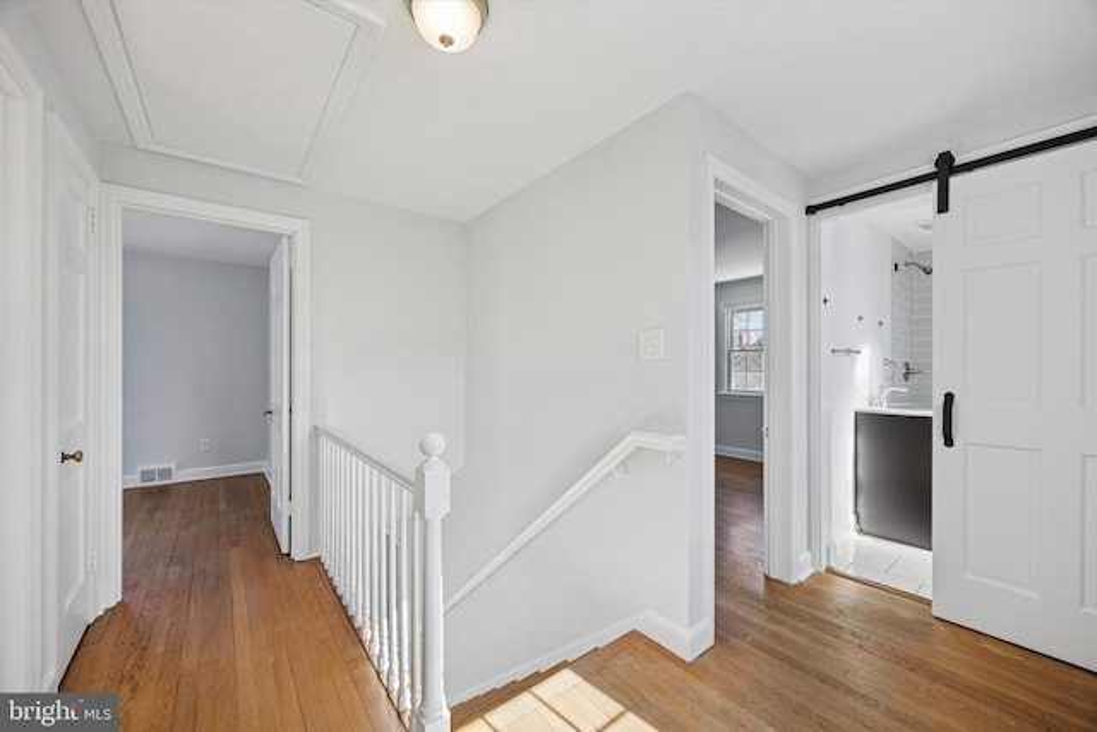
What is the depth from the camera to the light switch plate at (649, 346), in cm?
194.8
